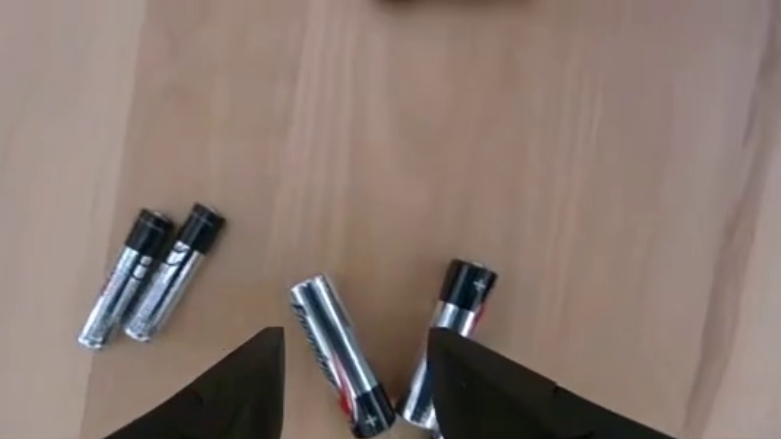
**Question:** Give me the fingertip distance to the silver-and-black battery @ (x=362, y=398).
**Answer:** 3.1 cm

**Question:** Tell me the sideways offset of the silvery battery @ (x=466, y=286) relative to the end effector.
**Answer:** right: 3.1 cm

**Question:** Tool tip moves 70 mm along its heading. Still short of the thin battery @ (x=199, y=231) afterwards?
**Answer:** no

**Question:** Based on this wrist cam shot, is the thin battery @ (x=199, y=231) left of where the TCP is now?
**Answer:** yes

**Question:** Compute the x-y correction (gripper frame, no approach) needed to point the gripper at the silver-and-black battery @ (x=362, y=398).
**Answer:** right: 0.1 cm and down: 2.6 cm

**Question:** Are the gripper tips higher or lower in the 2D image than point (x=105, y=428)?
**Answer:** higher

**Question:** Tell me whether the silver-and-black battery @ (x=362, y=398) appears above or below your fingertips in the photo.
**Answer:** below

